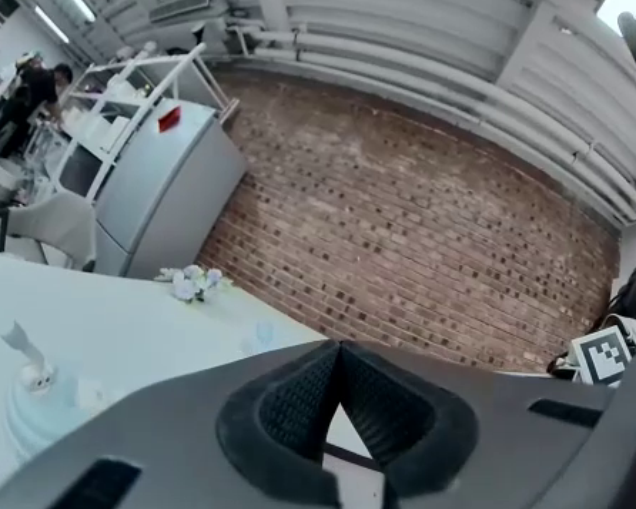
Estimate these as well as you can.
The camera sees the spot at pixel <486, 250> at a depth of one hundred twenty-five centimetres.
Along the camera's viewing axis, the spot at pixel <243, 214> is one hundred fifty-three centimetres out.
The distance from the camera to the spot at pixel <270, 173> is one hundred fifty-five centimetres.
